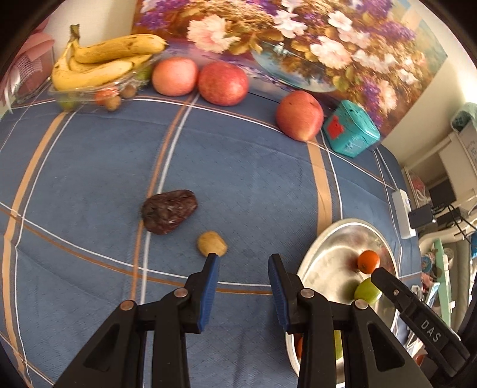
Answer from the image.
[request] Give your best guess for how wide the small tan round fruit at (209,241) is. In inches, please. Roughly is fine. Digits only.
[reply] 1
[request] Is it the teal box at (350,131) or the dark wrinkled date at (163,212) that's closer to the camera?
[reply] dark wrinkled date
